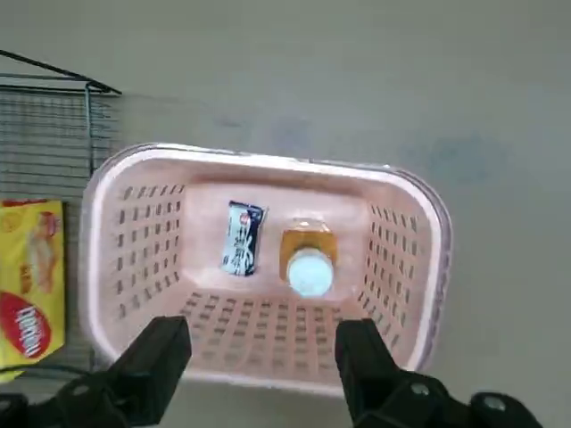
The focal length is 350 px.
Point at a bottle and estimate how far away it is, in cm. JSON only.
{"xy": [310, 259], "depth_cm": 28.6}
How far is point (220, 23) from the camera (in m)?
0.420
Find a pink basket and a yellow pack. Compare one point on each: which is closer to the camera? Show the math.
Pink basket: at (268, 166), depth ≈ 27.5 cm
Yellow pack: at (30, 281), depth ≈ 40.5 cm
Comparison: 27.5 < 40.5
Closer to the camera: pink basket
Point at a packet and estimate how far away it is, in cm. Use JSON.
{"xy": [241, 239], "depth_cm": 42.5}
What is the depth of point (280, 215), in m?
0.441
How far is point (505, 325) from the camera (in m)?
0.453
